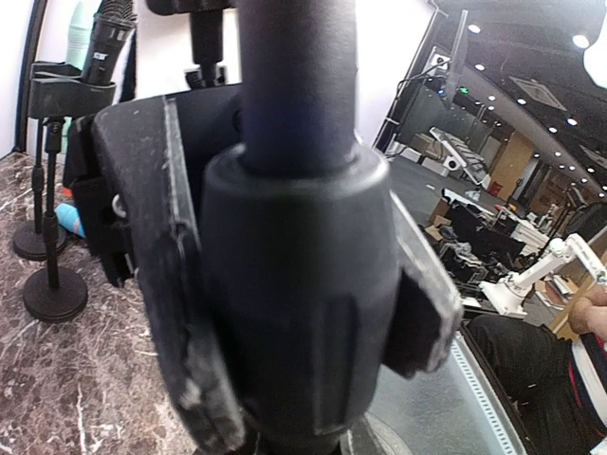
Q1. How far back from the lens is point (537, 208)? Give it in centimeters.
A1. 430.1 cm.

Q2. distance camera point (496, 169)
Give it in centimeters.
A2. Roughly 447.2 cm.

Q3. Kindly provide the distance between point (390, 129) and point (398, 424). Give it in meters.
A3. About 0.715 m apart.

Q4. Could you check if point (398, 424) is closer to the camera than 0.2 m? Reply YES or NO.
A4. NO

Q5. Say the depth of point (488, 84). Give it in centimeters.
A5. I'd estimate 408.5 cm.

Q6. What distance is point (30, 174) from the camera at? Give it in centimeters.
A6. Its depth is about 60.5 cm.

